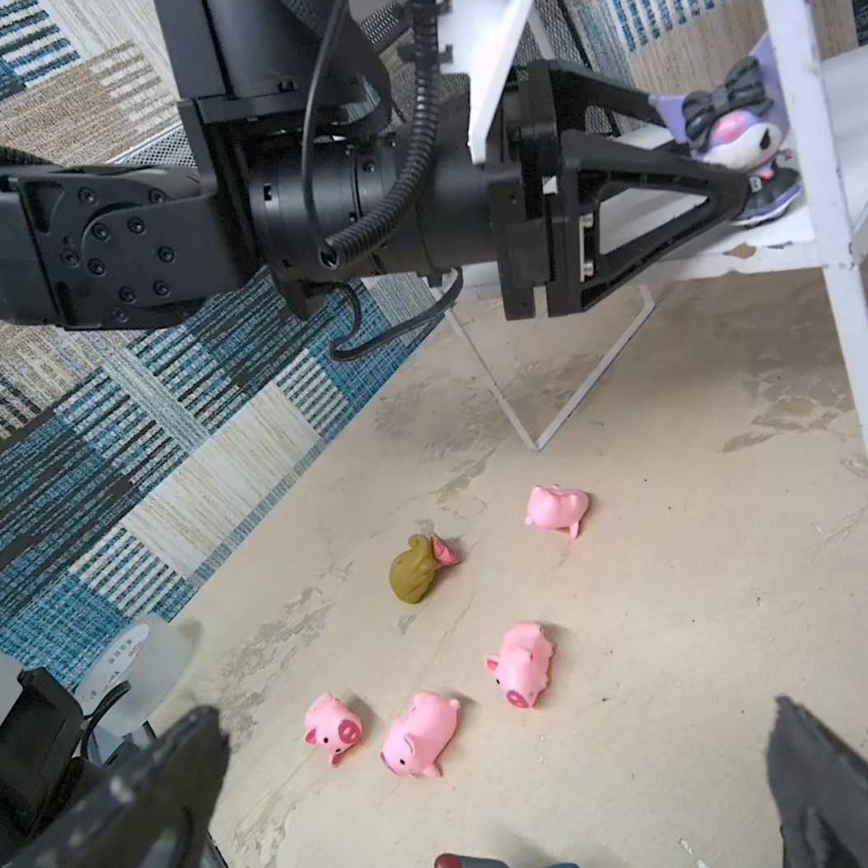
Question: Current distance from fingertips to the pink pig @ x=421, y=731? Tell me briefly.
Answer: Around 25.5 cm, I'd say.

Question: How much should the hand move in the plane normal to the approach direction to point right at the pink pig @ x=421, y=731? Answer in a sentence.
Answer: It's 4.1 cm left and 20.2 cm down in the gripper's frame.

